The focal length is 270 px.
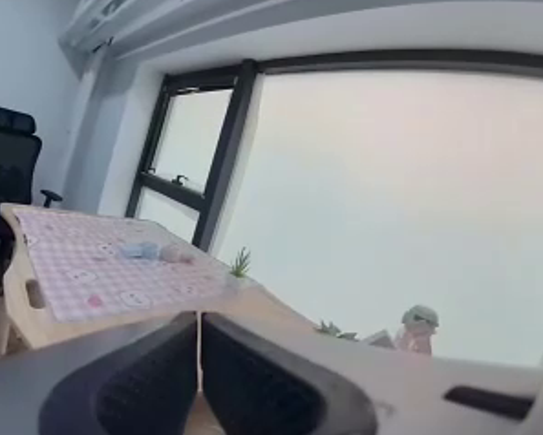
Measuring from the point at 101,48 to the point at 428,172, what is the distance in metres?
2.72

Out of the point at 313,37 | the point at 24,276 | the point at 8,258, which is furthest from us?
the point at 8,258

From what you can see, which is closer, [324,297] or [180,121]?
[324,297]

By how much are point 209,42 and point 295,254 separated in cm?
121.5

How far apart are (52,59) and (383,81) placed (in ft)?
9.49

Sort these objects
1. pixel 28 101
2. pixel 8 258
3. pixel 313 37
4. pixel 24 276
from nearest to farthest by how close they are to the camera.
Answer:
pixel 24 276, pixel 313 37, pixel 8 258, pixel 28 101

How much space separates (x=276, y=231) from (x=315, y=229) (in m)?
0.21

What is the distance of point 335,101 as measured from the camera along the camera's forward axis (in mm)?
1270

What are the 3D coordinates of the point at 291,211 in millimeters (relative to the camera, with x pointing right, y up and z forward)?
(99, 30, 1377)

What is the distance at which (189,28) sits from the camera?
1431 mm

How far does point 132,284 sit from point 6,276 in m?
0.32

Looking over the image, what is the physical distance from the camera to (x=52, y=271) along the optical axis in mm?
554

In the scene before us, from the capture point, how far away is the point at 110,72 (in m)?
2.12

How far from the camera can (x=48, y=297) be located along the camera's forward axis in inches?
18.23

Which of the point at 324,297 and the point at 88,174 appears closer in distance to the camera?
the point at 324,297

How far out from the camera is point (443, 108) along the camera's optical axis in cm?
100.9

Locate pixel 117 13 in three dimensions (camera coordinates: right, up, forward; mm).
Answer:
(-994, 1410, 1378)

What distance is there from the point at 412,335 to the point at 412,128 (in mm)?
803

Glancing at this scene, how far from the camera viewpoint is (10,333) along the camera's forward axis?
3.111ft

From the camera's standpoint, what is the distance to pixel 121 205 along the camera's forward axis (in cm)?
204.4

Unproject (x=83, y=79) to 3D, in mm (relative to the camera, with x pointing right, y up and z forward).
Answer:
(-1761, 1318, 2015)

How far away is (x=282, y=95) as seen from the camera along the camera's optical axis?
1444mm
